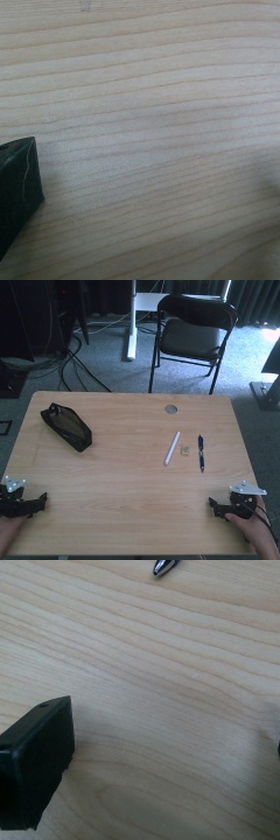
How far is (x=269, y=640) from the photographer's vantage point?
123mm

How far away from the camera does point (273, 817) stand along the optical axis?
0.289 feet

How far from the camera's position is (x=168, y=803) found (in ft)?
0.302

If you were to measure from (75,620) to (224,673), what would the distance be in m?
0.081

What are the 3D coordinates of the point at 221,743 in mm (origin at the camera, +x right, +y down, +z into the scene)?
(33, 18, 101)

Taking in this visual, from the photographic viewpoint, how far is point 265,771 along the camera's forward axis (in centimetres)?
9.5

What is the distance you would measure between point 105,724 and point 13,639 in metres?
0.068

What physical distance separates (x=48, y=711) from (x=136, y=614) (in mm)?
79

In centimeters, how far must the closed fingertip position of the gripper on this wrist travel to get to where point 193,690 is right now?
1.5

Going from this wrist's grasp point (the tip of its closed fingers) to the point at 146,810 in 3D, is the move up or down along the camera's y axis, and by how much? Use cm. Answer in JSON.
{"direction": "down", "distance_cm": 3.4}

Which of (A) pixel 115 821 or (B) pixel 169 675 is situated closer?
(A) pixel 115 821

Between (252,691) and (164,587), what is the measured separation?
7.7 centimetres

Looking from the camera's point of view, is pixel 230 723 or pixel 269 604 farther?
pixel 269 604

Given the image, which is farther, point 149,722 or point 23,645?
point 23,645

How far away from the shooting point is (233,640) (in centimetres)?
12.4

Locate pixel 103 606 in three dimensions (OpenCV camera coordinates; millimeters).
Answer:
(-20, -51, 139)

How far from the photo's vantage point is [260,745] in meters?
0.099

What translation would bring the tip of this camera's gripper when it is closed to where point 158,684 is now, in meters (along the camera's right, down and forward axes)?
(-0.006, -0.014, 0.003)

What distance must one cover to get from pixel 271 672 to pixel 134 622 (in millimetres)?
72

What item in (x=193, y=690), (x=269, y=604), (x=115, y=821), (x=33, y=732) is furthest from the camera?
(x=269, y=604)

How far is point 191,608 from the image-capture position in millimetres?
135

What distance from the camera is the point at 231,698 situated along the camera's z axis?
110 mm

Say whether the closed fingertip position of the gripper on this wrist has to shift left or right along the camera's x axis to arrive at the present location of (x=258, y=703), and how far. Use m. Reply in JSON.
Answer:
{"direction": "right", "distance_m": 0.038}

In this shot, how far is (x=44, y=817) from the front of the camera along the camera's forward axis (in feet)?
0.303

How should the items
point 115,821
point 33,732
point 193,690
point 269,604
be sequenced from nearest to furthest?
point 33,732 < point 115,821 < point 193,690 < point 269,604

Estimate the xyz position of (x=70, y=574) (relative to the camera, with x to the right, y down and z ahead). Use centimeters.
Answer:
(-4.1, -7.5, 15.2)

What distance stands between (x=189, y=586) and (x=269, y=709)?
83mm
